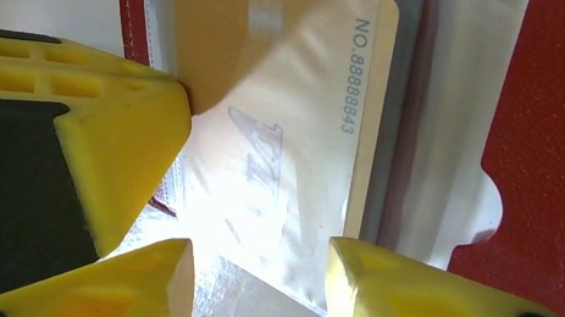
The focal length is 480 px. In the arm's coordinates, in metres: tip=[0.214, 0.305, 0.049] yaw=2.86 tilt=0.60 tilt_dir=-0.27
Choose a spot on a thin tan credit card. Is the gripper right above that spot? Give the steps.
Thin tan credit card: pixel (276, 50)
Where the gripper would land: (317, 198)
Offset right in the picture ≈ -0.012 m
Offset up in the picture ≈ 0.034 m
Picture right, in the arm's axes = (cos(yaw), sin(yaw)) = (cos(2.86), sin(2.86)) = (-0.961, 0.278)
Picture up, in the arm's axes = (-sin(yaw), cos(yaw)) = (-0.278, -0.961)
Move = offset right · picture right + offset up · picture up = -0.012 · (-0.961, 0.278) + 0.034 · (-0.278, -0.961) = (0.002, -0.036) m
New position = tip + move = (0.214, 0.305) + (0.002, -0.036) = (0.216, 0.269) m
Length of the move = √(0.002² + (-0.036)²) = 0.036 m
Lined up (within 0.02 m)? 0.036 ≥ 0.02, so no
